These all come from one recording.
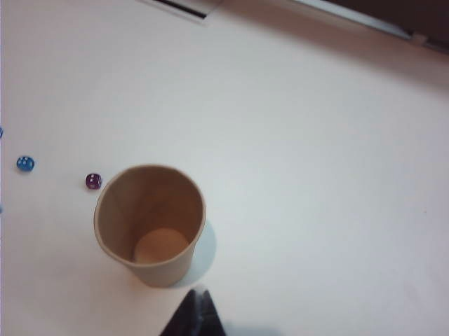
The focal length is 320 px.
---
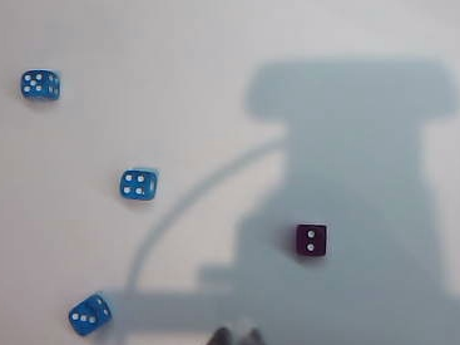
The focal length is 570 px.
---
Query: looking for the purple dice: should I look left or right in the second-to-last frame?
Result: left
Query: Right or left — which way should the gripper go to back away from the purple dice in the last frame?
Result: left
